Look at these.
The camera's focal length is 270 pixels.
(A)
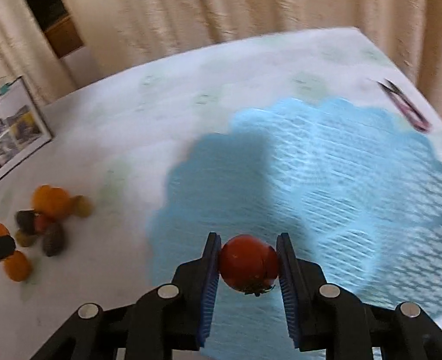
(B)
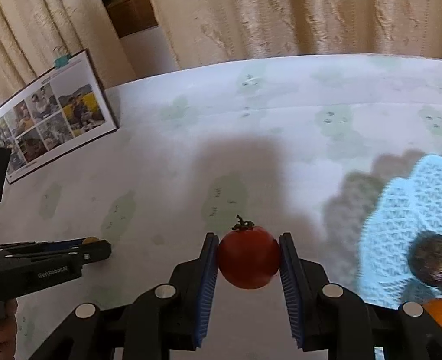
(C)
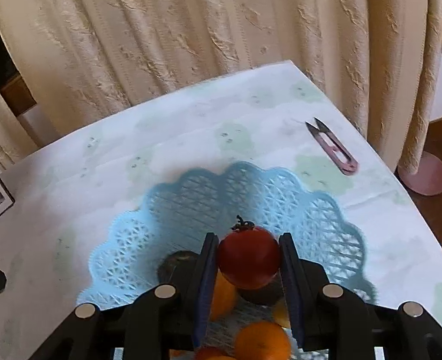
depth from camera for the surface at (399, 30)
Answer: 516 mm
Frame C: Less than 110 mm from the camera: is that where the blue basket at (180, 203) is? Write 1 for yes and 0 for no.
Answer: 0
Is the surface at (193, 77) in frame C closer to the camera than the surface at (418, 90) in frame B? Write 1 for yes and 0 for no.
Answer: 0
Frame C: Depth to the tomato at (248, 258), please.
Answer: 111 mm
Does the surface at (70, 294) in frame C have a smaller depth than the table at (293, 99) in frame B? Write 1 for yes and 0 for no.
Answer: 1
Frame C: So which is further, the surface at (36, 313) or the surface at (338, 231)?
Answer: the surface at (36, 313)
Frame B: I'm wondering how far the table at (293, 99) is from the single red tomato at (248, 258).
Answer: 272 mm
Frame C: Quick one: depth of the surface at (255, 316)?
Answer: 180 mm
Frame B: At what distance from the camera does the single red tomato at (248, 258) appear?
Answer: 108 mm
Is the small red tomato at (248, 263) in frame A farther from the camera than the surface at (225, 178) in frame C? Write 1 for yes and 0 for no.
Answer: 0
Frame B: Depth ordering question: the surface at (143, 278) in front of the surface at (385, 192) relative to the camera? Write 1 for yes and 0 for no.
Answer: 0
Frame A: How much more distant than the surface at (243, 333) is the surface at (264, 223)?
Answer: 72 mm
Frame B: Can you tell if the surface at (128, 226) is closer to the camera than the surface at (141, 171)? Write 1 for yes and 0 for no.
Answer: 1
